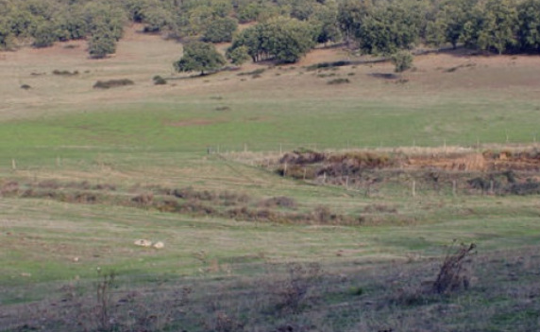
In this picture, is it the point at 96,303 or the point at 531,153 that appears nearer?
the point at 96,303

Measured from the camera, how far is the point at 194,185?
48.0 metres

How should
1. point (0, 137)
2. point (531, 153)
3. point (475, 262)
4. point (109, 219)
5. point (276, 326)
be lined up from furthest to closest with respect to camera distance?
point (0, 137) > point (531, 153) > point (109, 219) > point (475, 262) > point (276, 326)

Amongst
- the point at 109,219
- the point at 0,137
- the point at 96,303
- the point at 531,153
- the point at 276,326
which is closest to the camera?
the point at 276,326

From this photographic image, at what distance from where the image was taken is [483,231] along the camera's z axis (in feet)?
109

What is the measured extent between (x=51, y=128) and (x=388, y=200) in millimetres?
43502

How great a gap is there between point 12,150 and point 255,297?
171 ft

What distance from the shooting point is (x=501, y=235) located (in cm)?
3175

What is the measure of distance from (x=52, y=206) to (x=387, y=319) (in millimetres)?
30099

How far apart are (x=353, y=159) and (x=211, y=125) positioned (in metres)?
24.1

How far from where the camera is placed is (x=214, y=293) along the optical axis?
59.2 ft

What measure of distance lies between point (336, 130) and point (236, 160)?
1625 centimetres

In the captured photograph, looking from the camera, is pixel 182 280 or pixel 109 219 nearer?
pixel 182 280

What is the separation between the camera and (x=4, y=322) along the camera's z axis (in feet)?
53.1

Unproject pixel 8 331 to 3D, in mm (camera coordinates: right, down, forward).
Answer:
(-4264, 2690, 15043)

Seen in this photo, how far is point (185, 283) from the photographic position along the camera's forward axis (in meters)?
21.3

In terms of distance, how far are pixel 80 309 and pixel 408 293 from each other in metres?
5.80

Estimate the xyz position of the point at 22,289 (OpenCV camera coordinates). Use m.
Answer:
(-5.89, 2.94, 21.91)

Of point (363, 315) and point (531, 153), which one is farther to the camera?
point (531, 153)

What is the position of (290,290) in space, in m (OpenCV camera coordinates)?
(0.35, 2.08, 15.12)

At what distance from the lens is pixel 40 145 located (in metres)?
69.9

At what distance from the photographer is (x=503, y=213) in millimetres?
39258

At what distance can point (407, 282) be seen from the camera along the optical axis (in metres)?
17.3
